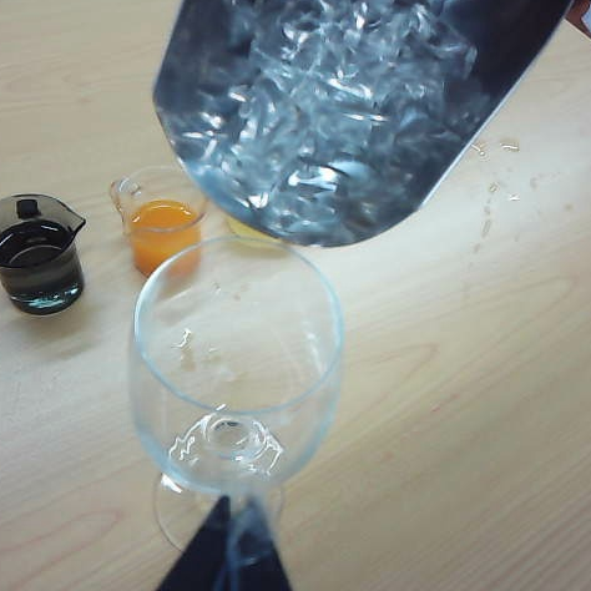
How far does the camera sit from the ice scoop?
approximately 17.5 centimeters
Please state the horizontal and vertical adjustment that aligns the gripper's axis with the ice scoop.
1.7 centimeters to the right, 4.3 centimeters up
